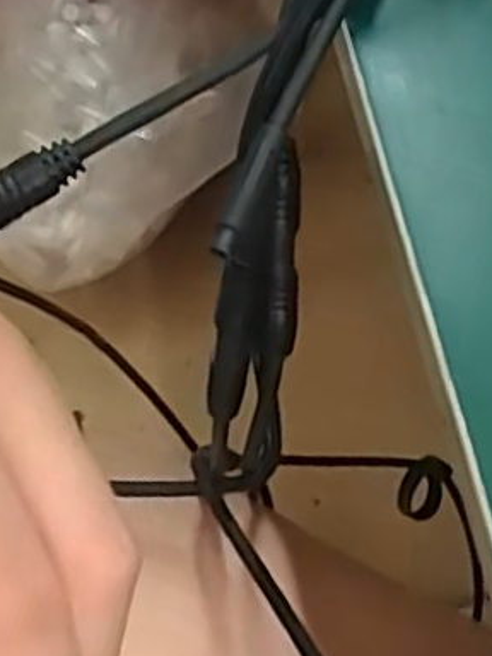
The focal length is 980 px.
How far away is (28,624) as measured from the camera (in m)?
0.130

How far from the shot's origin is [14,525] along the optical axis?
0.137m

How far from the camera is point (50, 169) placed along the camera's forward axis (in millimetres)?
223

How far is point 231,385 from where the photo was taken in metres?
0.273

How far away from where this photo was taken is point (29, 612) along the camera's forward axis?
0.431ft

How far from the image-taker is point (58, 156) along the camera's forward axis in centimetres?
22.3

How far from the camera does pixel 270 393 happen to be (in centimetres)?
28.6

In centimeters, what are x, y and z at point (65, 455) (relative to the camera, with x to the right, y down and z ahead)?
(-2.5, 1.7, 14.7)

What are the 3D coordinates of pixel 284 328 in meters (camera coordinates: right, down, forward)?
(0.011, 0.000, 0.262)

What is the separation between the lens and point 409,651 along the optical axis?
36.7 centimetres

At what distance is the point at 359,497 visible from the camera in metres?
0.589

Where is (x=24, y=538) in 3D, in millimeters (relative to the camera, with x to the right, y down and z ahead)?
(-28, 27, 136)
